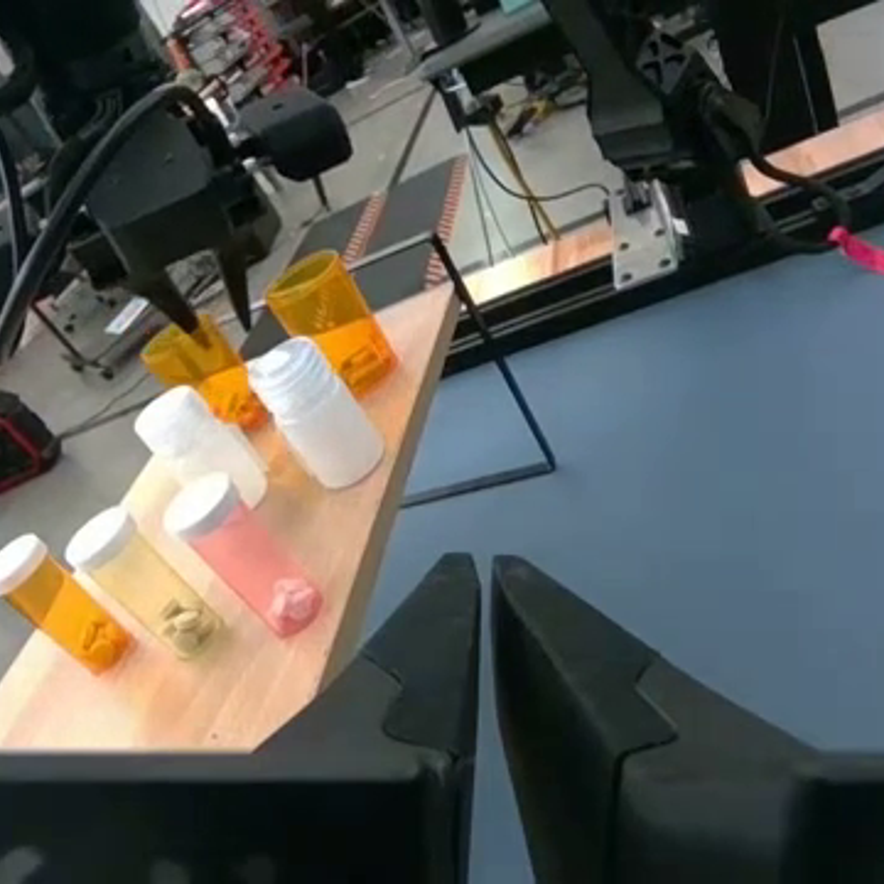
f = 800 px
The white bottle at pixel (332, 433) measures 1.3 in across.
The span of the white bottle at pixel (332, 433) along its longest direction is 2.6 in.
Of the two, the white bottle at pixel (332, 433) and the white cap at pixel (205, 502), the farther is the white bottle.
